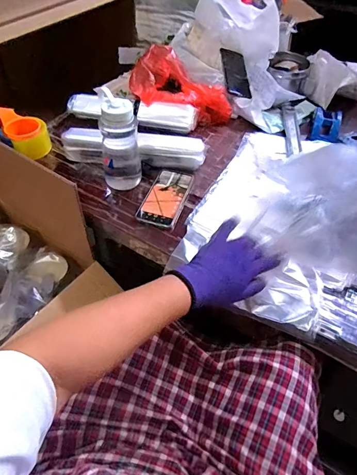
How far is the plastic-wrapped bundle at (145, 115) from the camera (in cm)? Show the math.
Edge pixels: (67, 106), (196, 120)
True size across the view ≈ 33.2 cm
Size in the image = √((196 - 67)² + (120 - 106)²) = 130 px
Focal length ≈ 330 px
Distance = focal length × true size / size in the image = 330 × 33.2 / 130 = 84.3 cm
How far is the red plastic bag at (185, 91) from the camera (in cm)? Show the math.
Edge pixels: (139, 57), (223, 123)
True size across the view ≈ 27.7 cm
Size in the image = √((223 - 139)² + (123 - 57)²) = 107 px
Distance = focal length × true size / size in the image = 330 × 27.7 / 107 = 85.4 cm
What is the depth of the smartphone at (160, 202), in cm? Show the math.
Edge pixels: (179, 172), (152, 225)
True size across the view ≈ 12.5 cm
Size in the image = √((179 - 152)² + (225 - 172)²) = 59 px
Distance = focal length × true size / size in the image = 330 × 12.5 / 59 = 69.9 cm
